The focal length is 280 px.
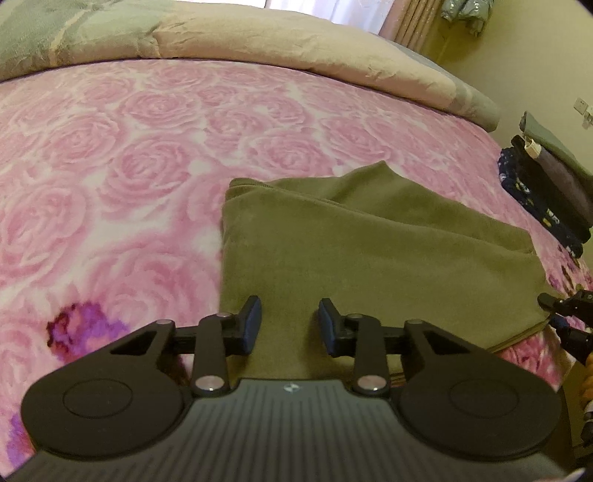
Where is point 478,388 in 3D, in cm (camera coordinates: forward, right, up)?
(5.0, 4.7, -3.7)

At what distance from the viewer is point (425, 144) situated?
0.482 metres

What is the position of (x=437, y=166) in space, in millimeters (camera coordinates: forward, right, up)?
(423, 254, 125)

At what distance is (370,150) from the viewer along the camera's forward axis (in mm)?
378

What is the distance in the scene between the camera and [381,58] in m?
0.597

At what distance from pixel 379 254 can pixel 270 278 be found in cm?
9.1

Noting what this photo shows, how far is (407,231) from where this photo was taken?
230 mm

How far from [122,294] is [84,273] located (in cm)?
3.7

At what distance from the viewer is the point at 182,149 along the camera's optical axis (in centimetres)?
27.3

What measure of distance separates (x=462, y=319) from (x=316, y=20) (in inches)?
41.77

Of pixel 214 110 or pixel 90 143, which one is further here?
pixel 214 110

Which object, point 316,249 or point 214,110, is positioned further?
point 214,110

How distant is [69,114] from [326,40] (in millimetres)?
583

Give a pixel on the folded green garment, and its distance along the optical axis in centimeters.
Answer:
[371, 267], 20.1 centimeters

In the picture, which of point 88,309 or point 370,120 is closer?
point 88,309

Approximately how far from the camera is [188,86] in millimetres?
389

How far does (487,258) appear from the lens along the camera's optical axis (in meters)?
0.251

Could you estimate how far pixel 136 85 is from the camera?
1.173 feet
